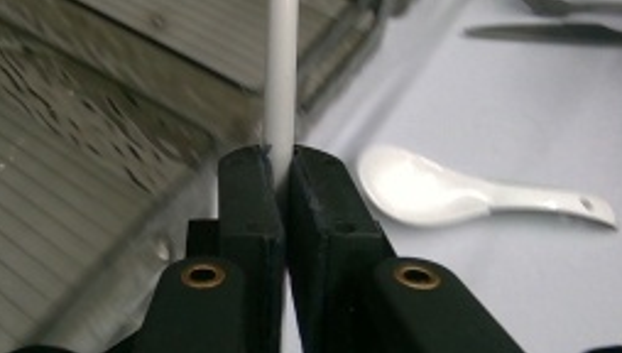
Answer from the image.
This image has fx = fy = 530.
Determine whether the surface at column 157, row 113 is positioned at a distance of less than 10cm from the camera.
No
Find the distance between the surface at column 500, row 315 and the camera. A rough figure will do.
26cm
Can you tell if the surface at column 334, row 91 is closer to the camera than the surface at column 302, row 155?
No
